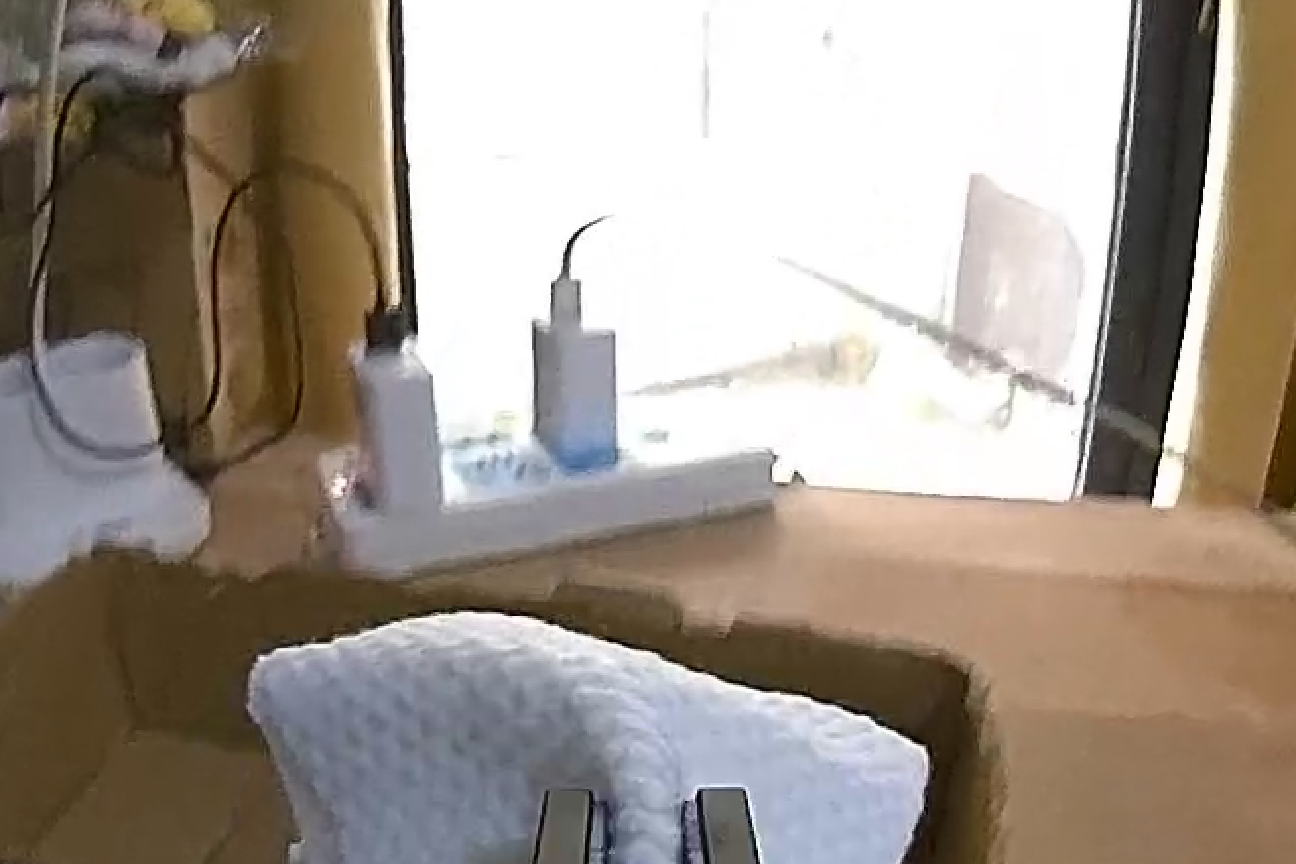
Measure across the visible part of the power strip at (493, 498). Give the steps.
True size ≈ 17.9 cm
Opposite edges: (330, 529), (752, 450)
Size in the image = √((752 − 330)² + (529 − 450)²) = 429 px
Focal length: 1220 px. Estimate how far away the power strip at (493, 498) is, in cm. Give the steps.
Distance = focal length × true size / size in the image = 1220 × 17.9 / 429 = 50.9 cm
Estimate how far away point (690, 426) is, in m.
0.539
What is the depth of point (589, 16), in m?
1.841
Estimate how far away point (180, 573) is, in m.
0.343
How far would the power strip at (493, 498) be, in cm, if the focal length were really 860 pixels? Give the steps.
Distance = focal length × true size / size in the image = 860 × 17.9 / 429 = 35.9 cm
